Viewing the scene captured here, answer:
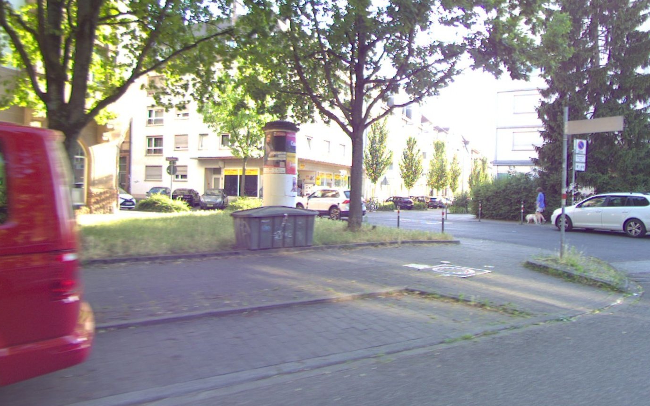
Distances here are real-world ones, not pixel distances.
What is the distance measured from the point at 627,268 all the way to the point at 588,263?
4.64 ft

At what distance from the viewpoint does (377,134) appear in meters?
43.0

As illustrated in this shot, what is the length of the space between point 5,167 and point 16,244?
0.48 metres

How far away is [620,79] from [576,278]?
18.3 m

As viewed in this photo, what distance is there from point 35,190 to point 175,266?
5211 mm

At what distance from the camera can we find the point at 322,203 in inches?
971

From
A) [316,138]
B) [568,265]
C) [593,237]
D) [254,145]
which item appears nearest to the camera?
[568,265]

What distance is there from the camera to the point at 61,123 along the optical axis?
9270 mm

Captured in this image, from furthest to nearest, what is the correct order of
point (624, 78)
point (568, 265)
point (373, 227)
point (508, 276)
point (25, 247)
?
point (624, 78), point (373, 227), point (568, 265), point (508, 276), point (25, 247)

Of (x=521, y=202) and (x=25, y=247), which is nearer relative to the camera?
(x=25, y=247)

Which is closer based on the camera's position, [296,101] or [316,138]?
[296,101]

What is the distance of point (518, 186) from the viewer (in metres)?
24.1

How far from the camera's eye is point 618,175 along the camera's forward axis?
21.5m

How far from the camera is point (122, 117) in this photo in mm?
23238

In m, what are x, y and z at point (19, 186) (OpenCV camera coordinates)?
(-1.96, -0.10, 2.97)

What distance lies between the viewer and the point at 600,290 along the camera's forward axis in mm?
7480

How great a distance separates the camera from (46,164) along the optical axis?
311 centimetres

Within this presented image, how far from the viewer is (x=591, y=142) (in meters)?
22.2

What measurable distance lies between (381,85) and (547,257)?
6.15m

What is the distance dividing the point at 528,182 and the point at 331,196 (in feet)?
33.5

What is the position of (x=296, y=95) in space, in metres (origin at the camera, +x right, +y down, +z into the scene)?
(-0.98, -3.52, 15.69)

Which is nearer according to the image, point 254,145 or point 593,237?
point 593,237

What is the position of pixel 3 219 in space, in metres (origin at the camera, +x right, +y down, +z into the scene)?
(-2.01, 0.10, 2.91)
